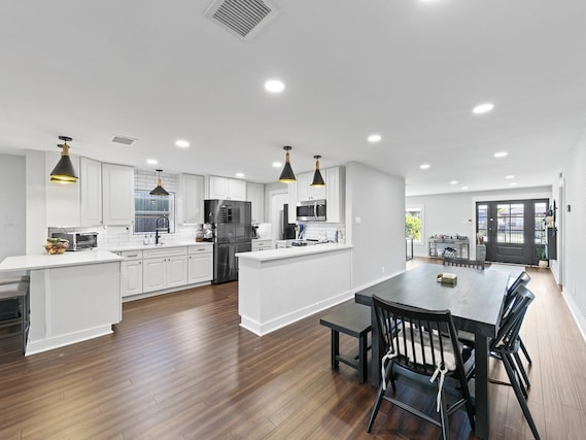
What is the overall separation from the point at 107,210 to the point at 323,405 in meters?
4.59

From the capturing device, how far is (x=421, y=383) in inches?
78.5

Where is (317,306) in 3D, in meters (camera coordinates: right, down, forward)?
(0.37, 1.28, 3.93)

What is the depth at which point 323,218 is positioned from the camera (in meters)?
4.93

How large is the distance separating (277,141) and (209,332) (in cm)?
252

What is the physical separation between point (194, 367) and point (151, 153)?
3077 mm

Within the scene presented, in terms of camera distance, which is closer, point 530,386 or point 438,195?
point 530,386

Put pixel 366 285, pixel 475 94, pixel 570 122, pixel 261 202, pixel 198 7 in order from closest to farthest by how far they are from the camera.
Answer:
pixel 198 7 < pixel 475 94 < pixel 570 122 < pixel 366 285 < pixel 261 202

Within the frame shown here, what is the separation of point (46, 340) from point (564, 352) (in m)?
5.38

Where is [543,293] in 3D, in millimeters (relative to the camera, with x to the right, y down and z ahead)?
(4632, 1353, 4866)

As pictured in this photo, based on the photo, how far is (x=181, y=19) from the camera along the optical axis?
4.50ft

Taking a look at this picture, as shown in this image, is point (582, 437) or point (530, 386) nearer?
point (582, 437)

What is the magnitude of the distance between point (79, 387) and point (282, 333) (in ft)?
6.25

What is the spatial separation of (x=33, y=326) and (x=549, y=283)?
8.56 m

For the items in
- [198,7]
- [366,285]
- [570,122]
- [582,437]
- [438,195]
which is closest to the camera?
[198,7]

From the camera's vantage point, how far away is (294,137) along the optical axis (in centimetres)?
328

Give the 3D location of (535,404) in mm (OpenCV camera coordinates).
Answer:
(1802, 1372, 1958)

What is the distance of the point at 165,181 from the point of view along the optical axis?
5.69m

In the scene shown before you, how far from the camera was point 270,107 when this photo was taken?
242 cm

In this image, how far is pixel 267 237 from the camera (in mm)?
7143

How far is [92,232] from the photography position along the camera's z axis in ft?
15.2

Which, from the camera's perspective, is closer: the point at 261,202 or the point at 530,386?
the point at 530,386

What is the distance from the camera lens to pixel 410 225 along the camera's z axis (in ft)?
33.0
